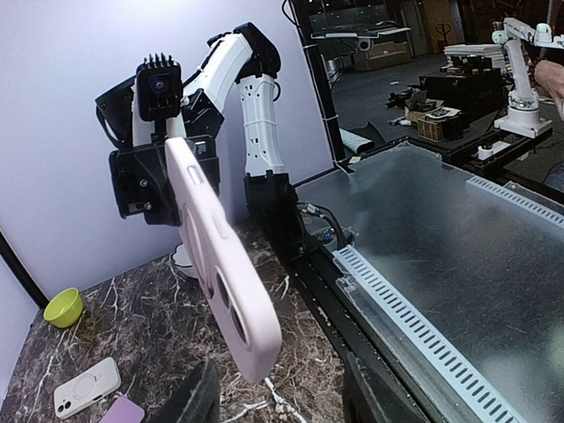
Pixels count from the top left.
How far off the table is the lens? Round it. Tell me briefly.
The camera is 14 inches above the table.
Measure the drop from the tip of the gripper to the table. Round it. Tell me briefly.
The fingertips are 10 inches off the table.
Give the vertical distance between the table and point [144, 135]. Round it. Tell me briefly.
Relative to the table, the height of point [144, 135] is 13 inches.
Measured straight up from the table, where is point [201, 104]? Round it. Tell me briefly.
Relative to the table, the height of point [201, 104] is 13 inches.
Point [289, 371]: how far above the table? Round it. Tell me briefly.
Measured up from the table, point [289, 371] is at 0 inches.
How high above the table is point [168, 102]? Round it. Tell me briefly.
Measured up from the table, point [168, 102] is at 14 inches.
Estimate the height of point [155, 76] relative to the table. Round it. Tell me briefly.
Relative to the table, the height of point [155, 76] is 15 inches.
